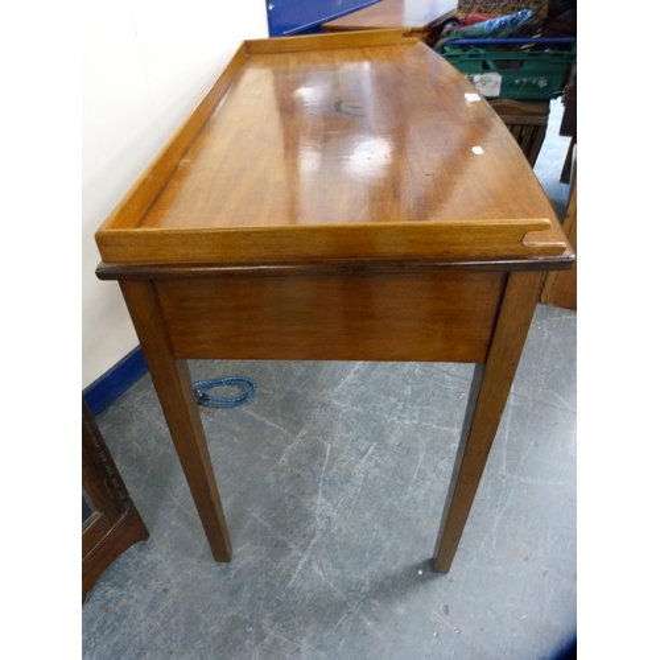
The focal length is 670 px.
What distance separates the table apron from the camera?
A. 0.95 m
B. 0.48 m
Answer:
A.
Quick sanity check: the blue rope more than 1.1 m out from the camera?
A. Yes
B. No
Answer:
A.
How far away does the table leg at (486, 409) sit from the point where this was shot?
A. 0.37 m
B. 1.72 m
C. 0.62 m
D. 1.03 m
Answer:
D.
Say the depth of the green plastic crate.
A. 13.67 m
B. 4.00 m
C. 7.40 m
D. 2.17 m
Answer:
D.
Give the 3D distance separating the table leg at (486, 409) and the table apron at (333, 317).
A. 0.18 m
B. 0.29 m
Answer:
B.
